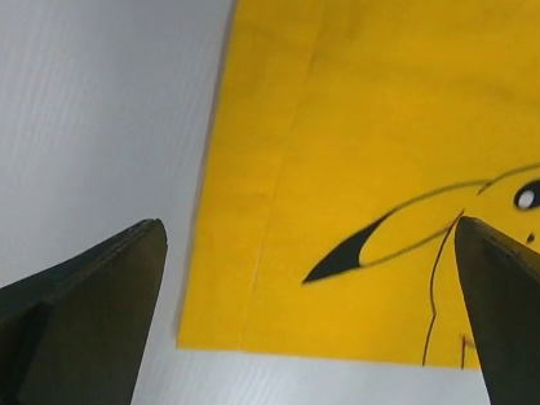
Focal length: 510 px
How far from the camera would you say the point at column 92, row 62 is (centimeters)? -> 25.1 centimeters.
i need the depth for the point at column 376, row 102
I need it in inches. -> 10.9 inches.
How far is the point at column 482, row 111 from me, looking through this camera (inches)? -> 11.3 inches.
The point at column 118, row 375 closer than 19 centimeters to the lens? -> Yes.
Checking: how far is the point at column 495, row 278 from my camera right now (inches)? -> 4.5 inches.
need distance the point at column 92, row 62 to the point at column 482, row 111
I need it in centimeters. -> 21.7 centimeters.
